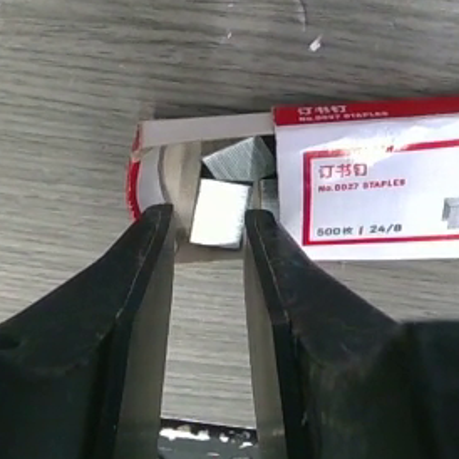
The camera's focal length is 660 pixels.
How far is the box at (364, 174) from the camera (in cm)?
15.2
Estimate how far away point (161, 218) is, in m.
0.136
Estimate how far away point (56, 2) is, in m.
0.141
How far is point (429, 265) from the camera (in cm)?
17.1
